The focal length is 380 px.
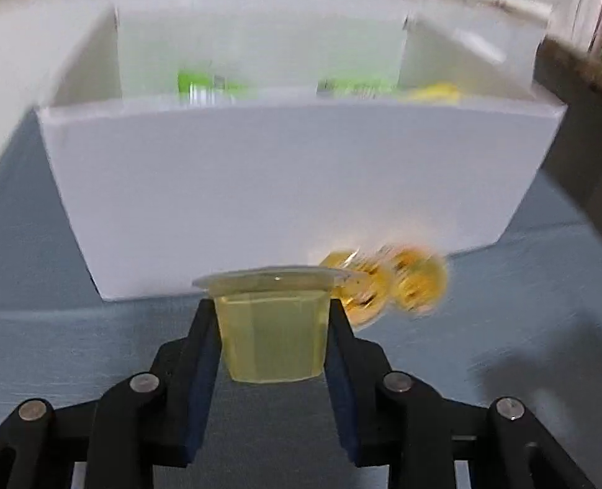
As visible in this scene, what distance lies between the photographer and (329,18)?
0.309 metres

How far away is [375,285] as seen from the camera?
20.7cm

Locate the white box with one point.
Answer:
[291,190]

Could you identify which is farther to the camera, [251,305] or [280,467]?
[280,467]

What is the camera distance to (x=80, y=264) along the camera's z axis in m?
0.216

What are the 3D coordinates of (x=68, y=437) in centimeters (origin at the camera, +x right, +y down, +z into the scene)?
(-4.5, 4.0, 5.9)

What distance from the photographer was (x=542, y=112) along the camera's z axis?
18.9 cm

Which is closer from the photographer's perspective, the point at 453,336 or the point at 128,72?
the point at 453,336

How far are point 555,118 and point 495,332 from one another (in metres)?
0.143

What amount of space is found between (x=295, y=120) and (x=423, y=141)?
0.070m

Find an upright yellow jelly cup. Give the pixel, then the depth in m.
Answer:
(271, 333), 0.105 m

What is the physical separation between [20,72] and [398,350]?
50.7cm

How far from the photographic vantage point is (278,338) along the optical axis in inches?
4.15

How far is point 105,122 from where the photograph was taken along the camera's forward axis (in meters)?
0.128

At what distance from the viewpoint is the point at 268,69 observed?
0.332 meters

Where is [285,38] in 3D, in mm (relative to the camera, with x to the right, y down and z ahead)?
(-11, -188, 313)

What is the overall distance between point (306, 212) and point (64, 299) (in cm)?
15.3

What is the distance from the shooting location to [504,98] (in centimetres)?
23.4

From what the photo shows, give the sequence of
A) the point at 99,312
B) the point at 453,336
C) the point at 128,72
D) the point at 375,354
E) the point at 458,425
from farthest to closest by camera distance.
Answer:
the point at 128,72
the point at 453,336
the point at 99,312
the point at 375,354
the point at 458,425
